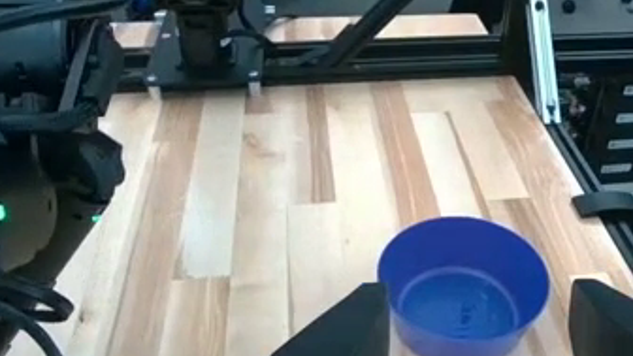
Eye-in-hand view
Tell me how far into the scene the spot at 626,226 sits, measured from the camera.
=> 512 mm
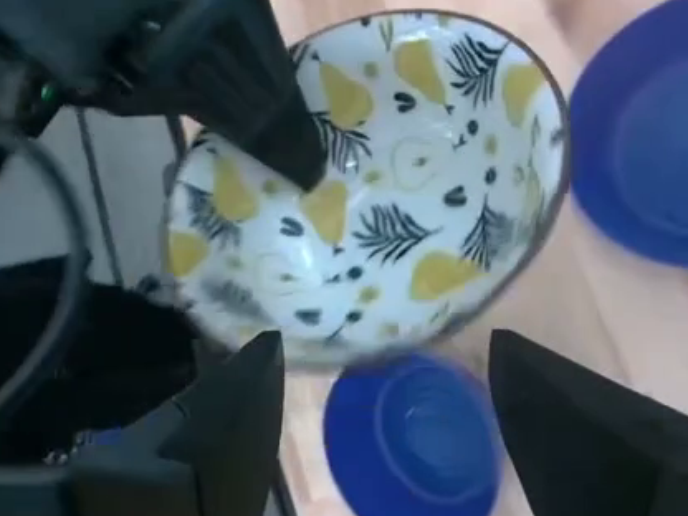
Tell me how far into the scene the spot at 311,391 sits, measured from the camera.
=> 422 mm
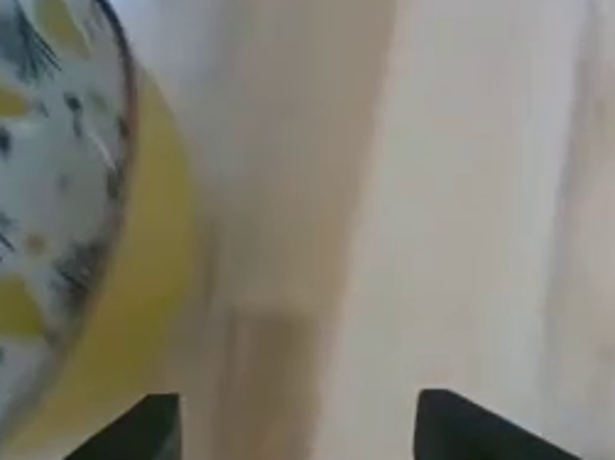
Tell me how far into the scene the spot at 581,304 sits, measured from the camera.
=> 146 mm
